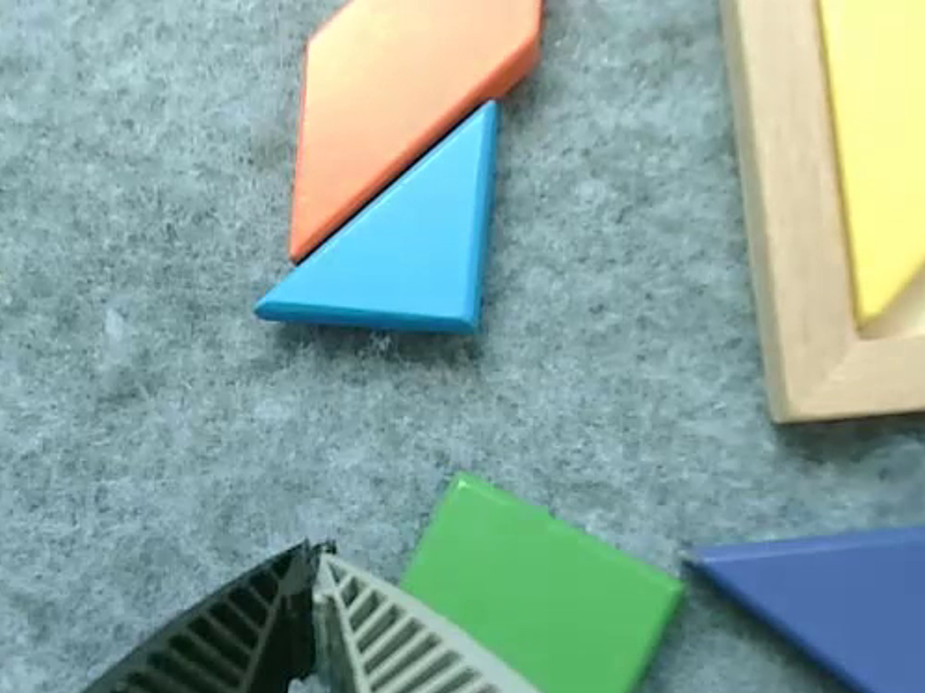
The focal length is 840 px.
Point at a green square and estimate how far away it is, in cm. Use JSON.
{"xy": [545, 602], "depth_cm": 11.9}
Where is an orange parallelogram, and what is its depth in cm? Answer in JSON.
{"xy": [405, 103], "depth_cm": 12.6}
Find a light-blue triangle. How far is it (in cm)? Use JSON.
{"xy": [405, 251], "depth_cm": 12.5}
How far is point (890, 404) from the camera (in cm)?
11.3
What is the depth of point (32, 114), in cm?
14.6
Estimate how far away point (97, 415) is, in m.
0.141
